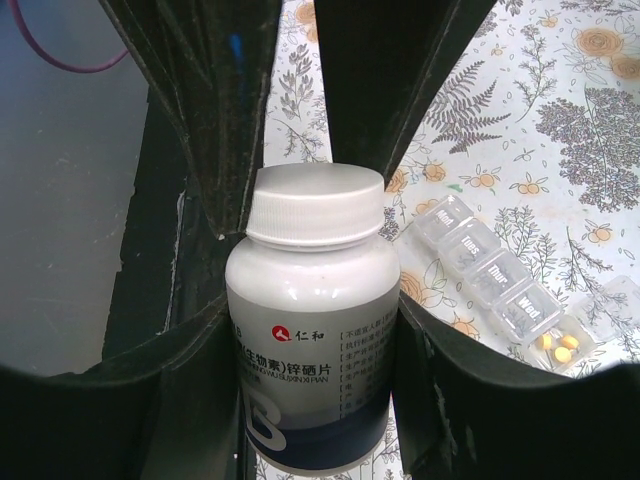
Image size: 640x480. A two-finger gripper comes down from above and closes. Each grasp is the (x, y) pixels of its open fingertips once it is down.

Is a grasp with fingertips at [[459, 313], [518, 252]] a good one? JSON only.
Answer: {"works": true}

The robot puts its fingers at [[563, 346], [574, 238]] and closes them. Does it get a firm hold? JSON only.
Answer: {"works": false, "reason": "finger_hits_object"}

